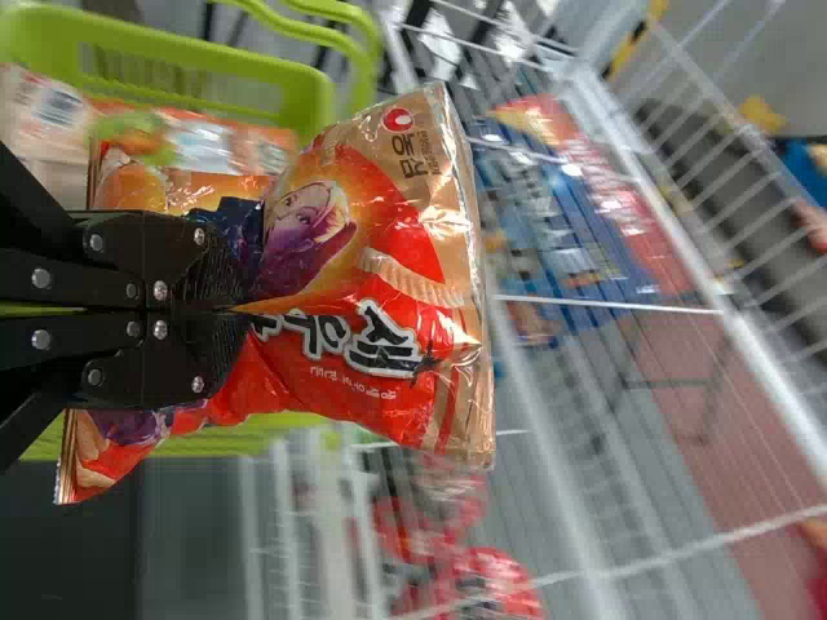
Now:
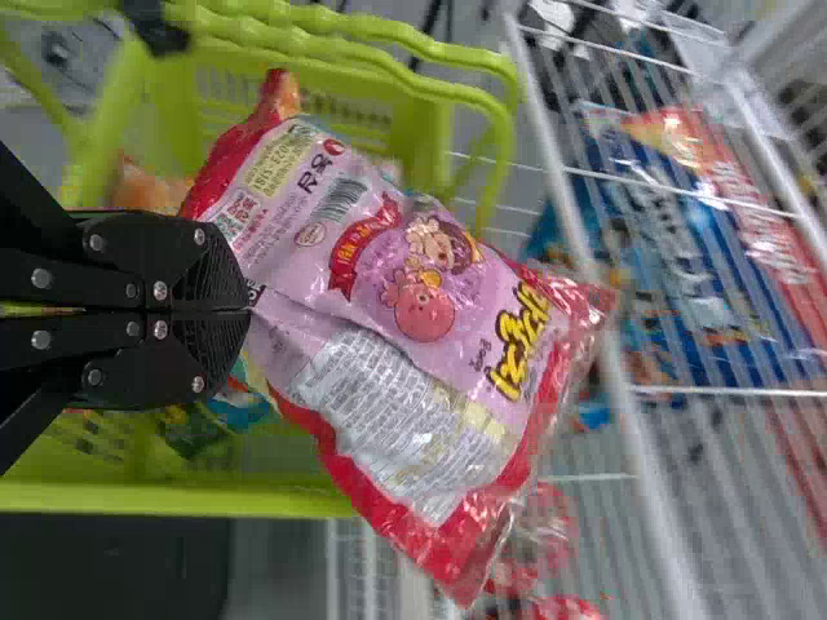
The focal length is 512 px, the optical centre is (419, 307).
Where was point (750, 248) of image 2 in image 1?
[600, 207]
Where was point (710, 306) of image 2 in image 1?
[570, 255]
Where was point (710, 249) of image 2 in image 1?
[568, 209]
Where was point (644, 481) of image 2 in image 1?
[507, 365]
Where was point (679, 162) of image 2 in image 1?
[538, 140]
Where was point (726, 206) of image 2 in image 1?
[579, 173]
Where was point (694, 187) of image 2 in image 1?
[552, 156]
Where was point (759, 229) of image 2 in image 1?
[606, 191]
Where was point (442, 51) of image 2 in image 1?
[308, 5]
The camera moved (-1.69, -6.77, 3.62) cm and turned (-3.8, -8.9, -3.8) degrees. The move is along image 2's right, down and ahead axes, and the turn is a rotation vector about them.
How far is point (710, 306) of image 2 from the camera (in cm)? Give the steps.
In image 1: (570, 255)
Lens distortion: small
Corrected for the turn = (570, 255) rotated by (3.8, 8.9, 3.8) degrees = (668, 230)
Shift in y = 230 − 306 = -76 px
Pixels from centre = 230 − 307 = -77 px
Depth = (focal length × move down − pixels from centre × move ahead) / shift = (512 × (-6.77) − (-77) × 3.62) / (-76) = (-3466.24 − (-278.74)) / (-76) = -3187.5 / (-76) = 41.9 cm
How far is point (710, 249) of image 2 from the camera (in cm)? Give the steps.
In image 1: (568, 209)
Lens distortion: small
Corrected for the turn = (568, 209) rotated by (3.8, 8.9, 3.8) degrees = (670, 180)
Shift in y = 180 − 249 = -69 px
Pixels from centre = 180 − 307 = -127 px
Depth = (focal length × move down − pixels from centre × move ahead) / shift = (512 × (-6.77) − (-127) × 3.62) / (-69) = (-3466.24 − (-459.74)) / (-69) = -3006.5 / (-69) = 43.6 cm
